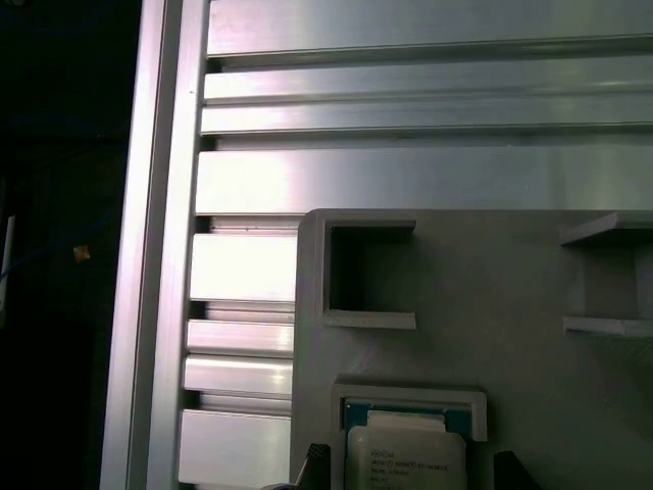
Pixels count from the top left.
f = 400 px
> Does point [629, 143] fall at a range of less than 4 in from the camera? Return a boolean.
False
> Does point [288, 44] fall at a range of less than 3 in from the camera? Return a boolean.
False
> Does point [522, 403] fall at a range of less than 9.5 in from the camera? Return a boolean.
True
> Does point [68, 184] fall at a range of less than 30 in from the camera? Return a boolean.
False
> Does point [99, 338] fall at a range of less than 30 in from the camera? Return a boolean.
False
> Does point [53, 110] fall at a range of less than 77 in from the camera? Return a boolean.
True
